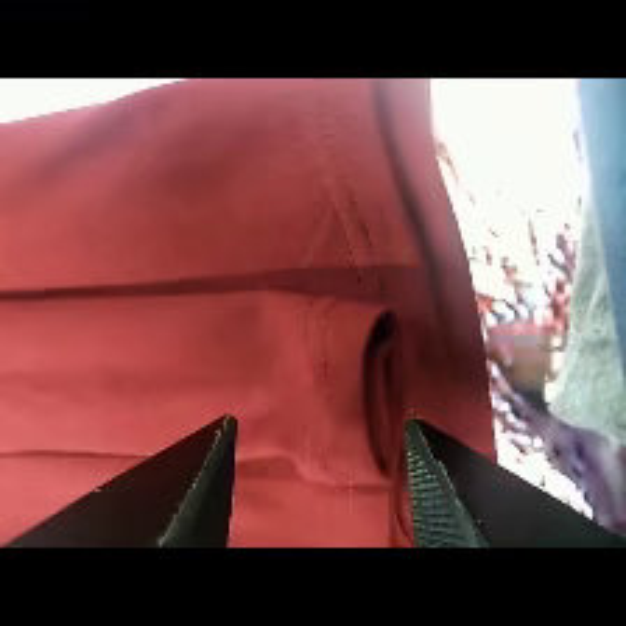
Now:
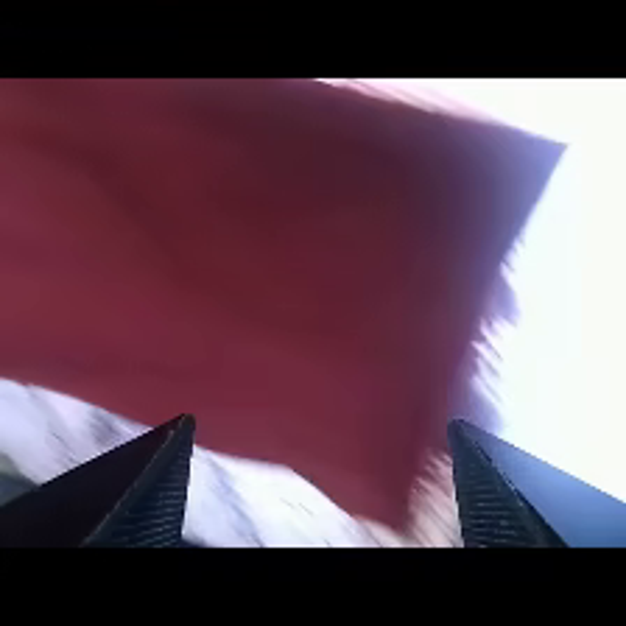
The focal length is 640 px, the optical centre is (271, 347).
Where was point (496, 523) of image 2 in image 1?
on the gripper
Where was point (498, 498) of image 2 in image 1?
on the gripper
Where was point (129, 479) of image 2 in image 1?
on the gripper
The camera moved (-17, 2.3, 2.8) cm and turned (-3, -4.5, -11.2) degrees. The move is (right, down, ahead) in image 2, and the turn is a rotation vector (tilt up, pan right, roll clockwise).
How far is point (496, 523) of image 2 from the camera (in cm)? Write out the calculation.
In image 1: it moves with the camera, so can't triangulate
Depth by eye: about 13.7 cm
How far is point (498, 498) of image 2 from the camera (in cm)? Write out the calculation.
In image 1: it moves with the camera, so can't triangulate
Depth by eye: about 13.8 cm
